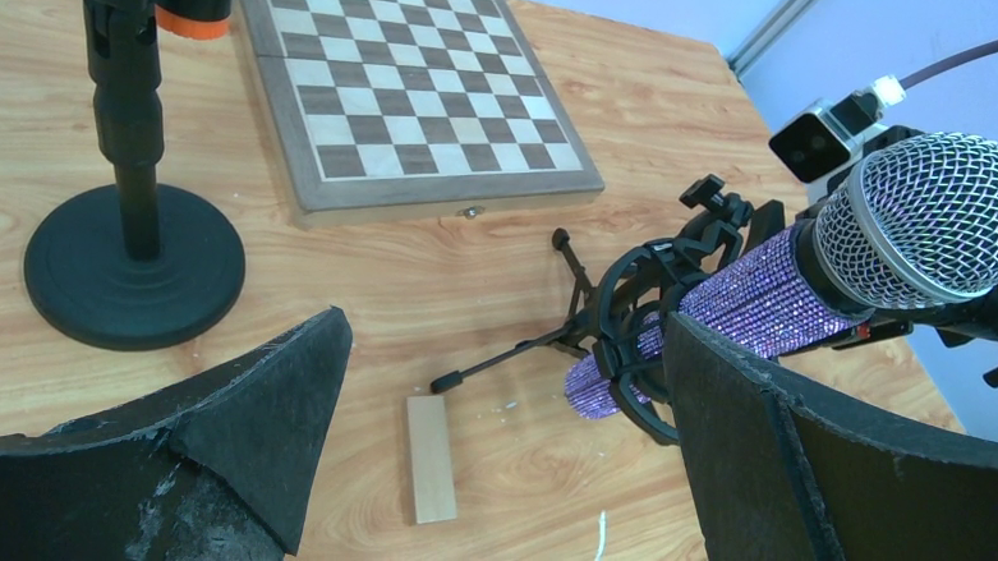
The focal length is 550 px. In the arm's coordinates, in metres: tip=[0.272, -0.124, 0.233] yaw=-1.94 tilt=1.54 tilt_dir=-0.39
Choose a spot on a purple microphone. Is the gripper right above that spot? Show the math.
Purple microphone: pixel (921, 234)
Where the gripper would land: (338, 505)
Error right in the image ≈ 0.110 m
Error up in the image ≈ 0.028 m
Image right, in the arm's axes = (cos(yaw), sin(yaw)) = (cos(-1.94), sin(-1.94)) = (-0.361, -0.933)
Image up, in the arm's axes = (-sin(yaw), cos(yaw)) = (0.933, -0.361)
Move = error right × image right + error up × image up = 0.110 × (-0.361, -0.933) + 0.028 × (0.933, -0.361) = (-0.014, -0.113) m
Goal = tip + move = (0.272, -0.124) + (-0.014, -0.113) = (0.258, -0.237) m
Distance to move = √((-0.014)² + (-0.113)²) = 0.114 m
Lined up (within 0.02 m)? 0.114 ≥ 0.02, so no
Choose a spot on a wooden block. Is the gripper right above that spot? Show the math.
Wooden block: pixel (428, 432)
Where the gripper would land: (338, 505)
Error right in the image ≈ 0.045 m
Error up in the image ≈ 0.045 m
Image right, in the arm's axes = (cos(yaw), sin(yaw)) = (cos(-1.94), sin(-1.94)) = (-0.361, -0.933)
Image up, in the arm's axes = (-sin(yaw), cos(yaw)) = (0.933, -0.361)
Move = error right × image right + error up × image up = 0.045 × (-0.361, -0.933) + 0.045 × (0.933, -0.361) = (0.026, -0.058) m
Goal = tip + move = (0.272, -0.124) + (0.026, -0.058) = (0.298, -0.182) m
Distance to move = √(0.026² + (-0.058)²) = 0.064 m
Lined up (within 0.02 m)? 0.064 ≥ 0.02, so no
